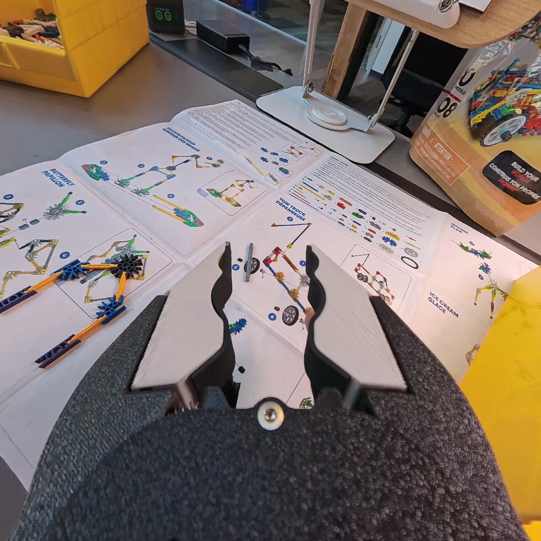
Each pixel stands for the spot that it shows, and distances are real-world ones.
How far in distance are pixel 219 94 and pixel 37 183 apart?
1.006 feet

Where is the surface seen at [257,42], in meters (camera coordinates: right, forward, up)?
(-0.159, 2.809, 2.820)

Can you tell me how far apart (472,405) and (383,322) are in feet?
0.458

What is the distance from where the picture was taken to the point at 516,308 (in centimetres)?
21.0

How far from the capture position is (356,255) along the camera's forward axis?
24.1cm

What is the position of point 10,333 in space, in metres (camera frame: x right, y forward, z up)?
(-0.169, 0.147, -0.041)

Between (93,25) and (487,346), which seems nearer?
(487,346)

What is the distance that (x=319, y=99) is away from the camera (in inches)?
17.34

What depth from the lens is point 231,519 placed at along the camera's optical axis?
38 millimetres

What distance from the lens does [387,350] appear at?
2.82 inches

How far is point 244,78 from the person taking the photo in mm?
439

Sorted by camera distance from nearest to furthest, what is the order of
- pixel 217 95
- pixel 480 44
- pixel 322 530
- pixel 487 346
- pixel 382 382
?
pixel 322 530, pixel 382 382, pixel 487 346, pixel 480 44, pixel 217 95

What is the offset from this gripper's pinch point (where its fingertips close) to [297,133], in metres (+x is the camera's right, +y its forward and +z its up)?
(0.043, 0.212, 0.206)

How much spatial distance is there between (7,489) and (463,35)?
1.644ft

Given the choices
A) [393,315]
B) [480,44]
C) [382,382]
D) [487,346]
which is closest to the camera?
[382,382]

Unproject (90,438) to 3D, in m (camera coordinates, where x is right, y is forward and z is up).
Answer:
(-0.041, 0.051, -0.038)

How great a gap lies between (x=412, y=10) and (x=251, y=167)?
0.230 meters

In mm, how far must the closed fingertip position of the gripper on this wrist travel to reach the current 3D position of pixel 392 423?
115

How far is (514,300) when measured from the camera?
0.224 metres

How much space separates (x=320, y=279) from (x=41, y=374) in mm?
177

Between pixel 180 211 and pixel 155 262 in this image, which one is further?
pixel 180 211

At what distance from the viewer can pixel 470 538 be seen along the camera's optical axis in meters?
0.037

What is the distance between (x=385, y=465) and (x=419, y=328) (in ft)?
0.646

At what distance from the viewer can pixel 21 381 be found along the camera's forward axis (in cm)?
13.6

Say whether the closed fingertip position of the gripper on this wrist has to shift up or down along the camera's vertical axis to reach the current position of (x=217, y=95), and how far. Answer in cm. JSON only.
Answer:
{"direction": "up", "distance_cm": 27.8}

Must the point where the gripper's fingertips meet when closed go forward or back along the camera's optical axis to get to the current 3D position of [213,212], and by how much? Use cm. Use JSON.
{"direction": "forward", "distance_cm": 8.4}
